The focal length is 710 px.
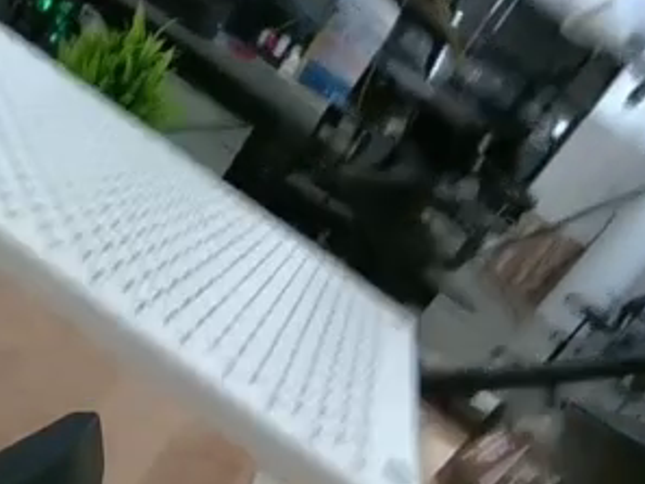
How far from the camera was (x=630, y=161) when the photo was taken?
189.48 inches

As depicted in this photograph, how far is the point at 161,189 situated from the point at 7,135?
0.266ft

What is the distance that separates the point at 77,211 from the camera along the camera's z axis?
24.0cm

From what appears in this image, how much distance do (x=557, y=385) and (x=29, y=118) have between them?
617 millimetres

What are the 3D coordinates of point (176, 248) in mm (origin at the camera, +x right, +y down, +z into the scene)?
(-57, 3, 273)

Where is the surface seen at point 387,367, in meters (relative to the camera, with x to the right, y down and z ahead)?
(0.028, 0.055, 0.303)

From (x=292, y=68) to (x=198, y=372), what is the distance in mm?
1174

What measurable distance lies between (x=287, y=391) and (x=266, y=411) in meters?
0.023

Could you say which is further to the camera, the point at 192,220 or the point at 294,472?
the point at 192,220

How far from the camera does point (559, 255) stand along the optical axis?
17.456 feet

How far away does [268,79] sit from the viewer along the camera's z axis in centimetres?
119.1

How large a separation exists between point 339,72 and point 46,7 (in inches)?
109.81

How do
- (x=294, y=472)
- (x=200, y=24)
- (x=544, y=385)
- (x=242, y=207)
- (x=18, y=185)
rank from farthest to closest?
(x=200, y=24), (x=544, y=385), (x=242, y=207), (x=18, y=185), (x=294, y=472)

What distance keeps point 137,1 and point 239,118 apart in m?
0.228

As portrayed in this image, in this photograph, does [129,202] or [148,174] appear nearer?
[129,202]

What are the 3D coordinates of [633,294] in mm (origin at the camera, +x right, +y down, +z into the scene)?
(2117, 370, 4994)

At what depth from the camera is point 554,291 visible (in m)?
5.322

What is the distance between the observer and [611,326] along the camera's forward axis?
5019mm

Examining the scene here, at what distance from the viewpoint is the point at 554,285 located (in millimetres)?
5314

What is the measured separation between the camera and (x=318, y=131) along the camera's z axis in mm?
660

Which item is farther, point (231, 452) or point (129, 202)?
point (231, 452)

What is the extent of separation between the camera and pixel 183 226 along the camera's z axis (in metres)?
0.301

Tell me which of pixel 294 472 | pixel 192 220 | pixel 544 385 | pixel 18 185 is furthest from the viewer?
pixel 544 385
